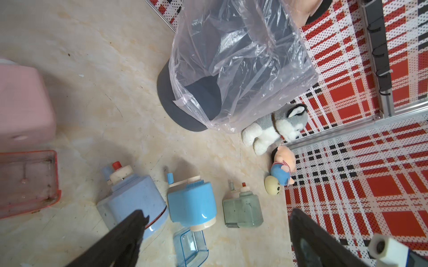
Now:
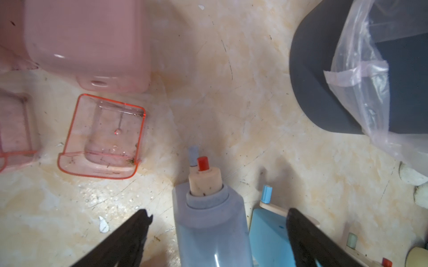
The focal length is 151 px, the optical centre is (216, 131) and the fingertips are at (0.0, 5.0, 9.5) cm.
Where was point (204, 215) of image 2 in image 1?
[125, 187]
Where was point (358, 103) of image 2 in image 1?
[192, 111]
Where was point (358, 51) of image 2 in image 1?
[179, 90]
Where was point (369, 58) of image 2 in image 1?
[185, 92]
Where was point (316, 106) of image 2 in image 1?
[182, 119]
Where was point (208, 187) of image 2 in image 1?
[125, 173]
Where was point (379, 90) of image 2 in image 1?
[195, 104]
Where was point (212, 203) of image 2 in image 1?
[129, 180]
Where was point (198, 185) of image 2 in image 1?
[118, 175]
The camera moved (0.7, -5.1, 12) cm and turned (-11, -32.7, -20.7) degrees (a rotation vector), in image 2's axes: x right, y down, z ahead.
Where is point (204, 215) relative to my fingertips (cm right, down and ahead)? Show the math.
In image 1: (125, 187)
Lens distortion: small
Without the rotation = (125, 187) rotated by (11, 32.7, 20.7) degrees = (214, 135)
Disparity in y = 135 - 215 = -80 px
Pixels from centre = 135 - 131 = 4 px
Depth = (focal length * move down - pixels from centre * move ahead) / disparity = (151 * (-5.1) - 4 * 12) / (-80) = (-770.1 - 48) / (-80) = -818.1 / (-80) = 10.2 cm
Right of the camera: about -0.8 cm
Down from the camera: about 5.3 cm
Offset = (right, down, depth) - fingertips = (-0.8, 5.3, 10.2) - (0.0, 5.0, 9.5) = (-0.8, 0.3, 0.7) cm
Between the fingers? yes
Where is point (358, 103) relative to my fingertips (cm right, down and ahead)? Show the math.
In image 1: (192, 111)
Lens distortion: small
Without the rotation = (192, 111) rotated by (11, 32.7, 20.7) degrees = (298, 86)
Disparity in x = 298 - 358 = -60 px
Pixels from centre = 298 - 216 = 82 px
Depth = (focal length * move right - pixels from centre * move ahead) / disparity = (151 * 0.7 - 82 * 12) / (-60) = (105.7 - 984) / (-60) = -878.3 / (-60) = 14.6 cm
Right of the camera = (x - centre x) * depth / focal length = (358 - 216) * 14.6 / 151 = 13.7 cm
Down from the camera = (y - centre y) * depth / focal length = (103 - 131) * 14.6 / 151 = -2.7 cm
Offset = (right, down, depth) - fingertips = (13.7, -2.7, 14.6) - (0.0, 5.0, 9.5) = (13.7, -7.7, 5.1) cm
Between the fingers? no
